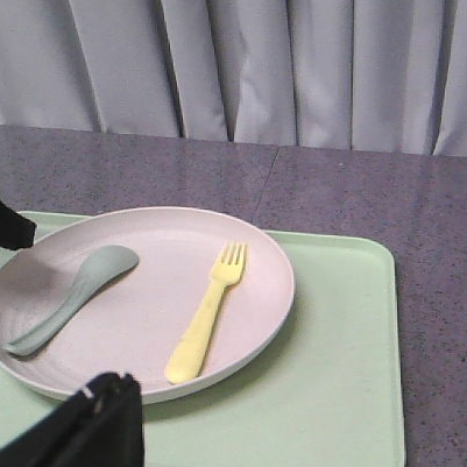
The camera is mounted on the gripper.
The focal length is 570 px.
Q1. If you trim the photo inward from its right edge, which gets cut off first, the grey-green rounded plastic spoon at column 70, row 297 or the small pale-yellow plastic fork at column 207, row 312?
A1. the small pale-yellow plastic fork

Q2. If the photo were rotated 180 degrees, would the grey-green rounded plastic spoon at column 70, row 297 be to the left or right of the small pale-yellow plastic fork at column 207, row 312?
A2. right

